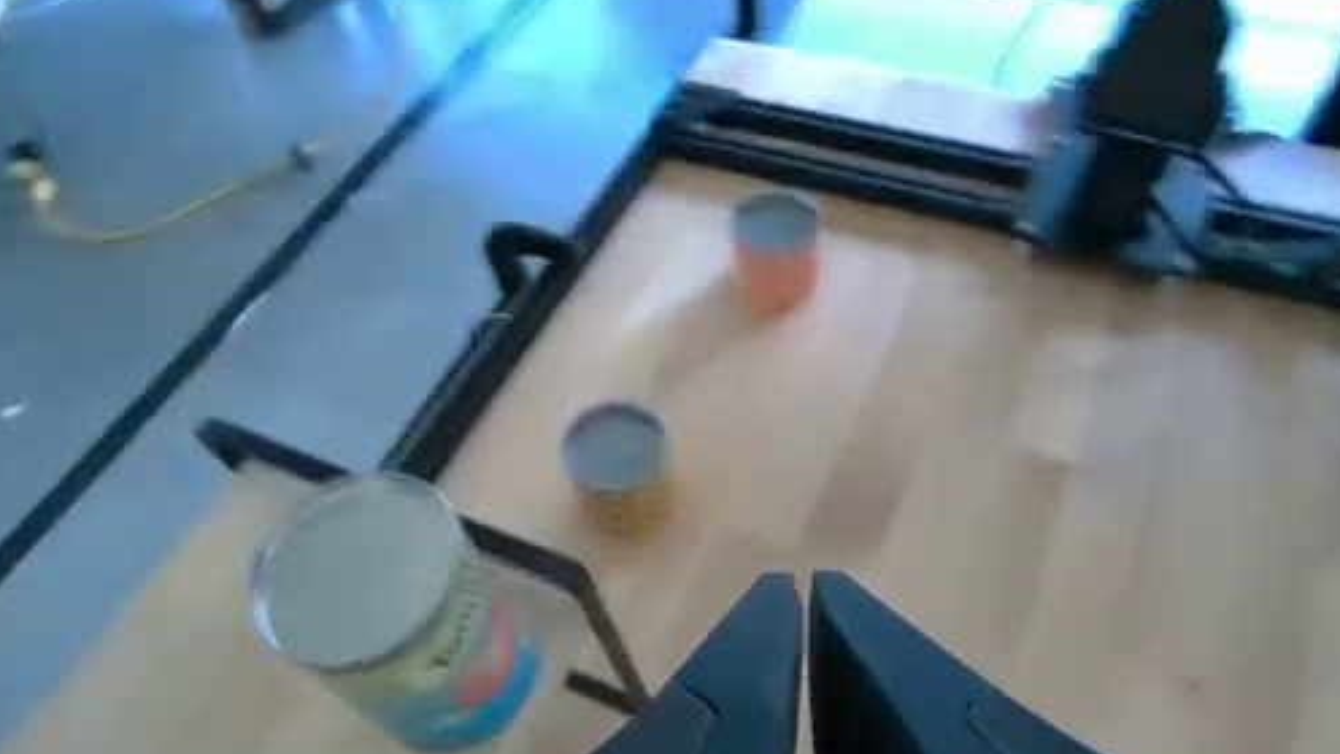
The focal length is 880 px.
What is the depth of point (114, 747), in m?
0.350
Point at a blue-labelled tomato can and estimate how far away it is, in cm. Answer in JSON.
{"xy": [387, 612], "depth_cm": 26.8}
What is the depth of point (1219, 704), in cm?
46.5
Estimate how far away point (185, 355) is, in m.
1.851
